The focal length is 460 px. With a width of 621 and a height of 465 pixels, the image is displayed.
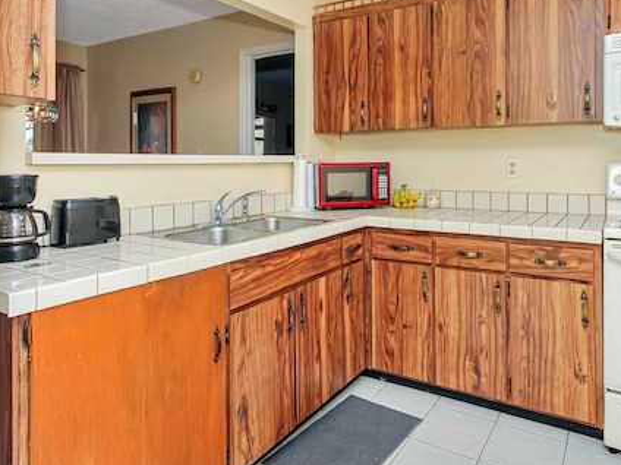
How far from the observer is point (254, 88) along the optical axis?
370 cm

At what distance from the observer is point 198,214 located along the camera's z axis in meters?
2.37

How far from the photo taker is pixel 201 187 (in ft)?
7.89

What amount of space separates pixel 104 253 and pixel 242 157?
3.67 feet

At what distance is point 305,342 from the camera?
6.88 ft

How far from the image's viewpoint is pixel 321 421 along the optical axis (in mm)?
2229

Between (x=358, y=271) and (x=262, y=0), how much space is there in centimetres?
160

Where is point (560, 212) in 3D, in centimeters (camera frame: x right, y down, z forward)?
(138, -11, 236)

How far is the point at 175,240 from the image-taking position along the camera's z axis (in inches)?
75.4

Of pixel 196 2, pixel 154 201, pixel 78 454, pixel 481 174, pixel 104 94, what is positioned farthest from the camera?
pixel 104 94

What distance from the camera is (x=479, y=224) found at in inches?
81.8

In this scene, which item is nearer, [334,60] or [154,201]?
[154,201]

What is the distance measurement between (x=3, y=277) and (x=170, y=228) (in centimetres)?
94

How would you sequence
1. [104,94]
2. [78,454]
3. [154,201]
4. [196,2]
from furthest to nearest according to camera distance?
[104,94]
[196,2]
[154,201]
[78,454]

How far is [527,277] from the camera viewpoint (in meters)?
1.99

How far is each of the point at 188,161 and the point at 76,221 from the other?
0.67 metres

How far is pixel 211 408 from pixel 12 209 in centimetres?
89

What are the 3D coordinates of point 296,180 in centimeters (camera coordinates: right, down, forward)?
(-7, -32, 281)

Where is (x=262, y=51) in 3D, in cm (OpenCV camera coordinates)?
(-36, -141, 355)

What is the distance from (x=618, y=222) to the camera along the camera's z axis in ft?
6.25

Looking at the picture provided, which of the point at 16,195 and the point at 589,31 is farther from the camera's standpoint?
the point at 589,31

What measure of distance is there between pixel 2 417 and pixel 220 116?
300cm

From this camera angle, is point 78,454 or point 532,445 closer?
point 78,454
